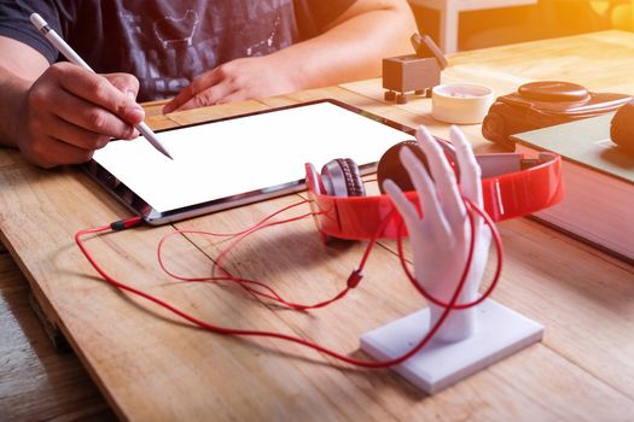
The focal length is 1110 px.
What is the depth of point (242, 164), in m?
1.008
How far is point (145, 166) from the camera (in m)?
1.016
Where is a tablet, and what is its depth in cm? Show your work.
Location: (239, 158)
Endpoints: (102, 185), (411, 129)
Span in the image = √((411 − 102)² + (185 − 129)²) = 314 px
Real span ≈ 29.1 cm
Depth = focal length × real span / span in the image = 1110 × 29.1 / 314 = 102.9 cm
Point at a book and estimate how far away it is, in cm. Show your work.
Location: (589, 183)
Endpoints: (562, 124), (628, 261)
Span in the image = √((628 − 562)² + (261 − 124)²) = 152 px
Real span ≈ 11.6 cm
Depth = focal length × real span / span in the image = 1110 × 11.6 / 152 = 84.7 cm
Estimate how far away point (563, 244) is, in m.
0.849
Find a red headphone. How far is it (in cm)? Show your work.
Location: (368, 214)
Endpoints: (310, 201), (562, 180)
Span in the image = √((562 − 310)² + (201 − 180)²) = 253 px
Real span ≈ 17.4 cm
Depth = focal length × real span / span in the image = 1110 × 17.4 / 253 = 76.3 cm
